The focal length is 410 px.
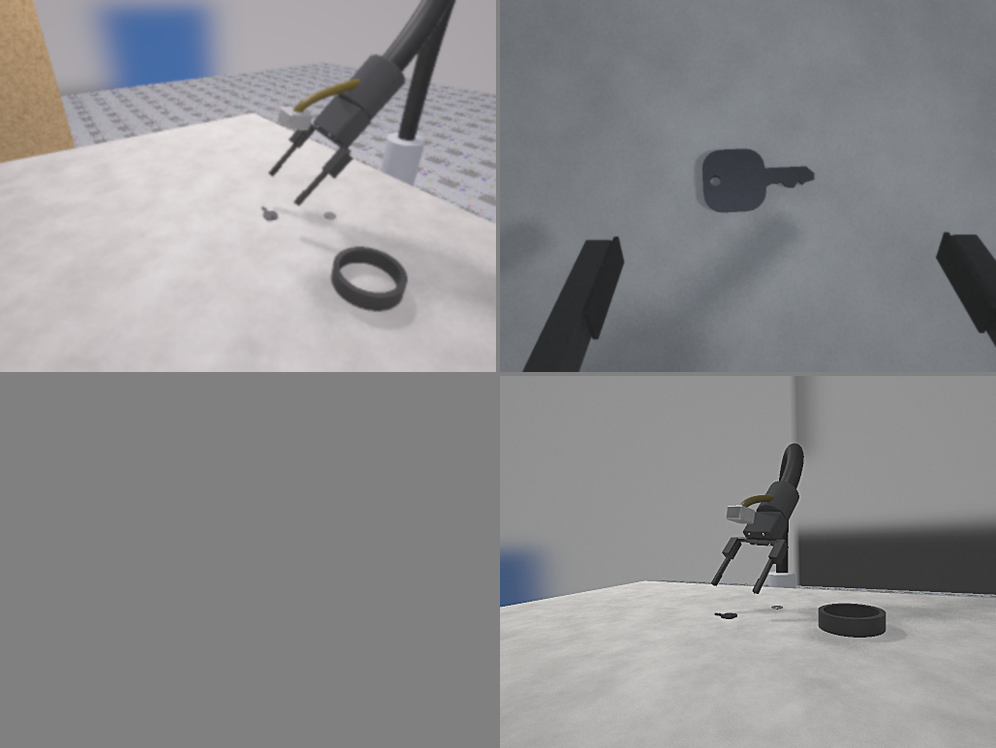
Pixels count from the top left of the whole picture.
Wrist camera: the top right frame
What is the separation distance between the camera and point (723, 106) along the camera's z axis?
168 millimetres

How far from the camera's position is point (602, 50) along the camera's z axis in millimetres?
168

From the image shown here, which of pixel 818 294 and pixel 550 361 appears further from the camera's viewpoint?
pixel 818 294

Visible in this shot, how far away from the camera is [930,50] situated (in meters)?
0.179

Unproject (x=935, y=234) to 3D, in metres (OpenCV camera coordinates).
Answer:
(0.075, 0.019, 0.165)

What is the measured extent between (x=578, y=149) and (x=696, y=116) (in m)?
0.047

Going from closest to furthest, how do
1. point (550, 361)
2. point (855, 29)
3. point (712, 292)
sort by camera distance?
point (550, 361) < point (712, 292) < point (855, 29)

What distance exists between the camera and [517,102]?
0.162m

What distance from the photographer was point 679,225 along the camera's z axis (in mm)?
158

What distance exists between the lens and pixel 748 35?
174 millimetres

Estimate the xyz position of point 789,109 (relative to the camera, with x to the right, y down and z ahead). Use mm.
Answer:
(17, -31, 169)

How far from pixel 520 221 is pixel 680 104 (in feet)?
0.245

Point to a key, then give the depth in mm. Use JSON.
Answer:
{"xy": [744, 179], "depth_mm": 159}

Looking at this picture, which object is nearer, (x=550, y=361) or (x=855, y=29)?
(x=550, y=361)

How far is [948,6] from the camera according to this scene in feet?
0.601

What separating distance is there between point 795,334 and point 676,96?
0.104 meters

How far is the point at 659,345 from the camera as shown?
0.150 metres

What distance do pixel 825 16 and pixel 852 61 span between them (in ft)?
0.076
